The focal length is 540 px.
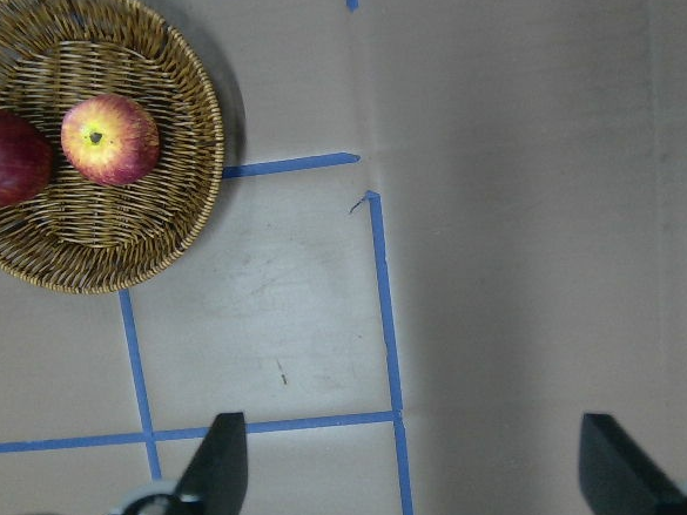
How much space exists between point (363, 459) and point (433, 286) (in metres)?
0.174

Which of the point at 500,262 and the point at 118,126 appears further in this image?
the point at 500,262

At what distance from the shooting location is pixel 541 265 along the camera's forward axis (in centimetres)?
46.4

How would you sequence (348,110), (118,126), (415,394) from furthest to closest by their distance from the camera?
(415,394) > (348,110) > (118,126)

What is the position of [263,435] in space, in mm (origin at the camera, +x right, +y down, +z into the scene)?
(-74, 165, 508)

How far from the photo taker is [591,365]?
47.4 cm

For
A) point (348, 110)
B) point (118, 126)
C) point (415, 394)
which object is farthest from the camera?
point (415, 394)

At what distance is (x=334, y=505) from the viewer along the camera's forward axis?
51.2 cm

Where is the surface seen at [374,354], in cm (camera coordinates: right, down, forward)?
(2.7, 8.7, 48.8)

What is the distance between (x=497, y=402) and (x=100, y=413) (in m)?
0.367

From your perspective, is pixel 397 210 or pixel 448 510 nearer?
pixel 397 210

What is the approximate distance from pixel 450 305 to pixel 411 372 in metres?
0.070

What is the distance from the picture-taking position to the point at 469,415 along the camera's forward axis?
19.26 inches

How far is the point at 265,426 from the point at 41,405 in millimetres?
214

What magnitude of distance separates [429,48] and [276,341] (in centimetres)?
28.6

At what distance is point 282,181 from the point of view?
47.2 cm

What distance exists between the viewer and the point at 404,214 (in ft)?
1.534

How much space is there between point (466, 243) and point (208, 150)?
0.760 feet

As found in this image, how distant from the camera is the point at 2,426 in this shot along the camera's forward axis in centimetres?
52.8

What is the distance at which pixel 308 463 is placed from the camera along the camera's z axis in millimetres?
508

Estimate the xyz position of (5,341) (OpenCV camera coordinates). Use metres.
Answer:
(-0.315, 0.079, 0.514)

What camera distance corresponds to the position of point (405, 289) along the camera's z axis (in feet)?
1.565

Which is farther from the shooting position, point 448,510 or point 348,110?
point 448,510
